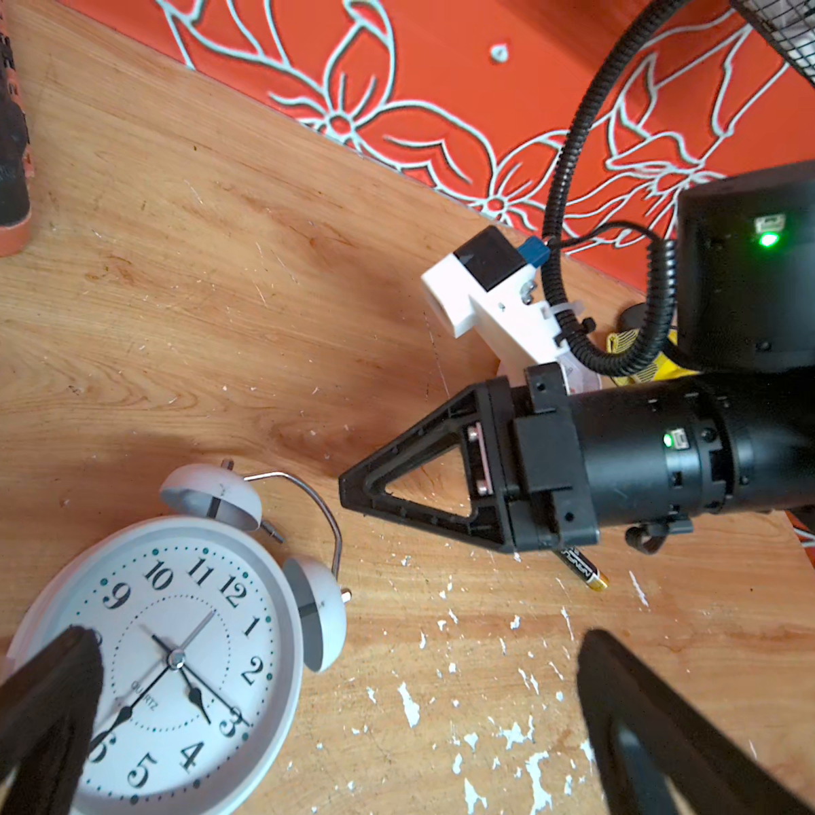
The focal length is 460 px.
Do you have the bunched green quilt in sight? no
